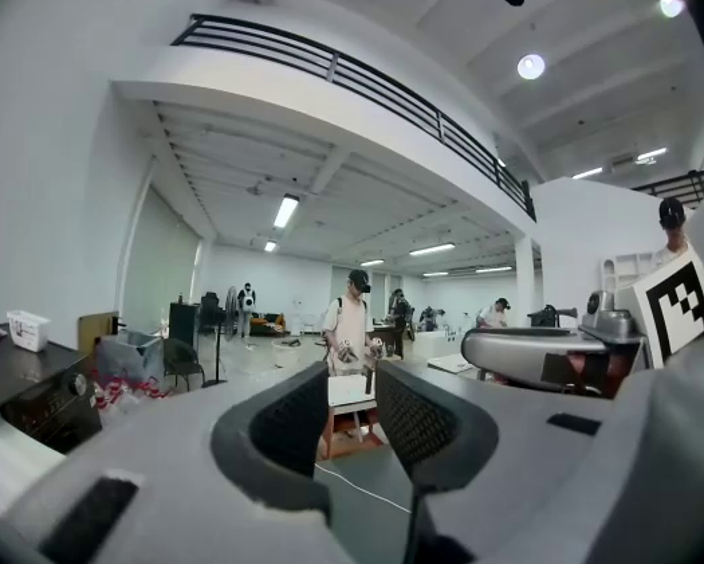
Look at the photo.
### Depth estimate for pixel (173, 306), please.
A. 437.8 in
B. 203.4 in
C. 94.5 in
C

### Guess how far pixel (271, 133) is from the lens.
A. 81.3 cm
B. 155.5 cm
B

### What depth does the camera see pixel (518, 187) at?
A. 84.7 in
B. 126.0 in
B

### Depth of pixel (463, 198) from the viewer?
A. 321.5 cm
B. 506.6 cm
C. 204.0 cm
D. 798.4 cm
C

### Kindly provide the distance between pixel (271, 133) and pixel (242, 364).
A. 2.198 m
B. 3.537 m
B

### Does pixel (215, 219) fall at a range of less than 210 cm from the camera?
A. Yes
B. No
B

